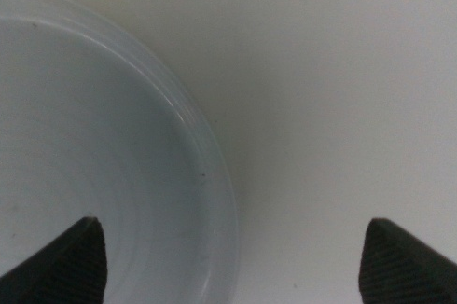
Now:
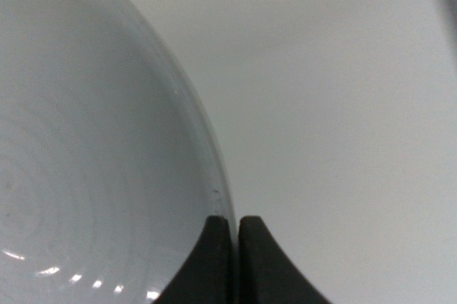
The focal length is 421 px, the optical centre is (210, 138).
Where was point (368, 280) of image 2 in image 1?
out of view
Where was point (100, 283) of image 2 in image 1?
out of view
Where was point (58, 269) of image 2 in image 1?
out of view
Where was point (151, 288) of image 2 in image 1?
out of view
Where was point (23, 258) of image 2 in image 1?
out of view
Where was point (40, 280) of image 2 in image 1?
out of view
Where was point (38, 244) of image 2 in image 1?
out of view
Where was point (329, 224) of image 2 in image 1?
out of view
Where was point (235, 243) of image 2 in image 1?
on the gripper
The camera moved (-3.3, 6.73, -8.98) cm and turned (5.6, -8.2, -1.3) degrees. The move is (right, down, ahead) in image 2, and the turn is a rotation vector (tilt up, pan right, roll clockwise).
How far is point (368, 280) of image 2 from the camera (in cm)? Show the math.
Same point in image 1: out of view, so can't triangulate
Estimated depth ≈ 27.4 cm
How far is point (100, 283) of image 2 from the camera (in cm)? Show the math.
Same point in image 1: out of view, so can't triangulate
Estimated depth ≈ 14.5 cm
